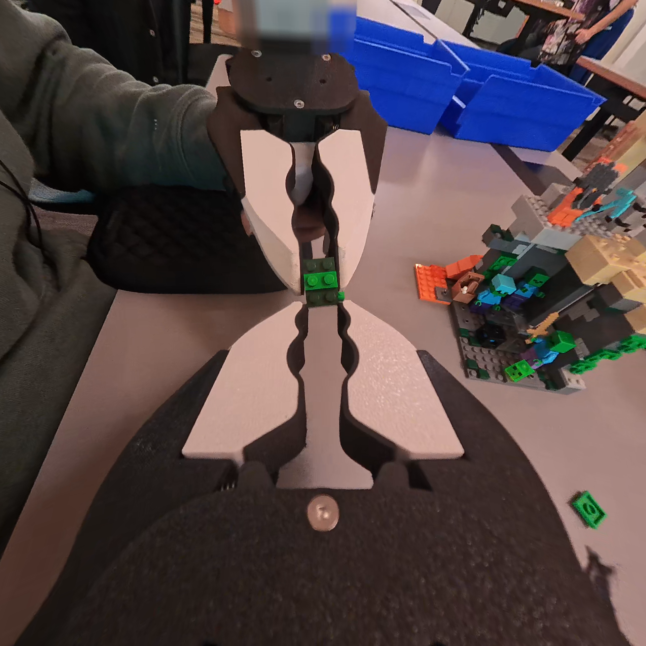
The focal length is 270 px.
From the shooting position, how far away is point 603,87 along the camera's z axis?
4.998ft

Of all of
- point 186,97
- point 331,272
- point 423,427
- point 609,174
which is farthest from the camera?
point 186,97

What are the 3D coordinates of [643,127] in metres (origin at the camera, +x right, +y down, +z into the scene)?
(0.208, -0.127, 0.176)

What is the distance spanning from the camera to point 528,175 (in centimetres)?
50.9

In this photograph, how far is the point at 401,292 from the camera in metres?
0.27

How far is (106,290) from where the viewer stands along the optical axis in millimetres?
209

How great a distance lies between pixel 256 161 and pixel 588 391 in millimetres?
329

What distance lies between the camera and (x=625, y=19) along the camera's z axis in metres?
2.47

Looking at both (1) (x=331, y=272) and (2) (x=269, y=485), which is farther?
(1) (x=331, y=272)

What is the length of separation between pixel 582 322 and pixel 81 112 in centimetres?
47.1

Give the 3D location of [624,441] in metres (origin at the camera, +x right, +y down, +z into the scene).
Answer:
(0.249, 0.098, 0.223)

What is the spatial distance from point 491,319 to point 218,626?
293mm

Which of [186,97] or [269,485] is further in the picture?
[186,97]

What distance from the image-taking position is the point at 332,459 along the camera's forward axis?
0.575ft

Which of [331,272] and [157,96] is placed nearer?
[331,272]

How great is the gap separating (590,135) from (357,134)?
8.810 ft

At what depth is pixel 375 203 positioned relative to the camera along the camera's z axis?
14.07 inches

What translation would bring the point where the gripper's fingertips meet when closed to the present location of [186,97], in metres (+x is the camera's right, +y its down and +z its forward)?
(-0.121, -0.190, 0.095)

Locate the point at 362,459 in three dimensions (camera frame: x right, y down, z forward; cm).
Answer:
(1.1, 3.7, 7.3)

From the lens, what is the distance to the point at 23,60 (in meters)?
0.21

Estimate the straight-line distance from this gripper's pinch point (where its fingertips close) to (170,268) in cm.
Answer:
14.4

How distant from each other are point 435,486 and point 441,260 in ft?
0.99

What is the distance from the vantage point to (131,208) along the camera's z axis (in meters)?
0.24

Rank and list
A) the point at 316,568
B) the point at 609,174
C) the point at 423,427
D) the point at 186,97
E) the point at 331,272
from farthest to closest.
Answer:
the point at 186,97, the point at 609,174, the point at 331,272, the point at 423,427, the point at 316,568

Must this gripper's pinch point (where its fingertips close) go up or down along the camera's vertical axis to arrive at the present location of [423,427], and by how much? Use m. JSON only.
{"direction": "down", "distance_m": 0.035}

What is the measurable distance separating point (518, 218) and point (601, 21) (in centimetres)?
393.9

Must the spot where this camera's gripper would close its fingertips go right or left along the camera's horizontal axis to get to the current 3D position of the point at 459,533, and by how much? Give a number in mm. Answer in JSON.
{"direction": "right", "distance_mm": 23}
